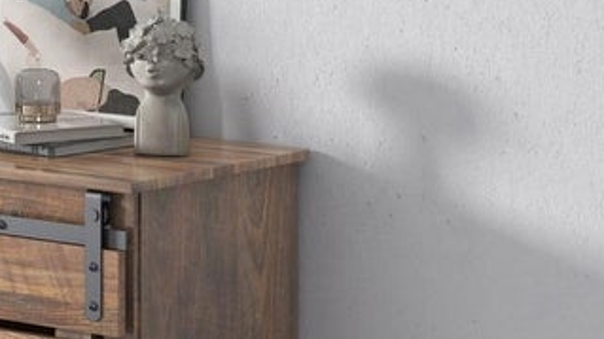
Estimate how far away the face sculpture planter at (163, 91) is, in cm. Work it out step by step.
Edge pixels: (158, 16), (176, 157)
Actual size ≈ 19.8 cm
Size in the image = sqrt((176 - 158)^2 + (157 - 16)^2) = 142 px
Focal length ≈ 3230 px
Distance from the camera = focal length * actual size / size in the image = 3230 * 19.8 / 142 = 450.4 cm
